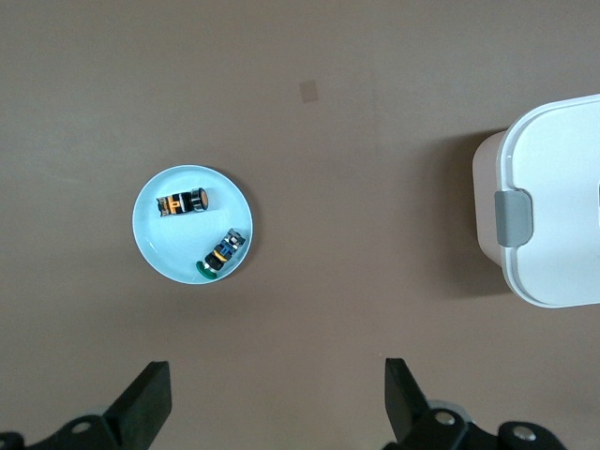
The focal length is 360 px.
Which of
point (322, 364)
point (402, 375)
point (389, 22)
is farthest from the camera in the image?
point (322, 364)

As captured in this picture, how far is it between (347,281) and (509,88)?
0.376 meters

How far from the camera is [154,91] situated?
1.776ft

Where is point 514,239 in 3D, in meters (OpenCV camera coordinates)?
(0.239, 0.012, 0.409)

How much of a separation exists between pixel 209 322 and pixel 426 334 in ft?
1.173

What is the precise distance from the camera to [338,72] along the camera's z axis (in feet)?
1.740

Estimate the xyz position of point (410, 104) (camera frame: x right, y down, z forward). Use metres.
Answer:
(0.159, -0.184, 0.536)

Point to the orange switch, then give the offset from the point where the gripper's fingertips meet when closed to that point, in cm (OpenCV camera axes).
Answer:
(184, 202), offset (-16.2, -10.0, 36.1)

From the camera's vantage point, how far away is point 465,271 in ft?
1.889

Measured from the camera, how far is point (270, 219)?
570 millimetres

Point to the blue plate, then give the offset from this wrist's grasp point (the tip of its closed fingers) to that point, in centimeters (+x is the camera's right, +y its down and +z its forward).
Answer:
(160,258), offset (-21.9, -1.5, 42.0)

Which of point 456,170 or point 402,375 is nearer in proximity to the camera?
point 402,375

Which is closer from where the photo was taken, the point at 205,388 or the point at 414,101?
the point at 414,101

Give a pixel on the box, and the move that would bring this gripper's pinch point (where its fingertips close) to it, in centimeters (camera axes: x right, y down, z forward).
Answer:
(553, 211), offset (29.1, -8.2, 23.9)

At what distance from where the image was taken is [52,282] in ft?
1.954

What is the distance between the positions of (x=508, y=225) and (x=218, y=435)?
0.577 m

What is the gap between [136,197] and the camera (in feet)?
1.870

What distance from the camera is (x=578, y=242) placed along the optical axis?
1.338 ft

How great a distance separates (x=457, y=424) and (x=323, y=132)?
48.8 centimetres

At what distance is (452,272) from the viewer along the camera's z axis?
576mm
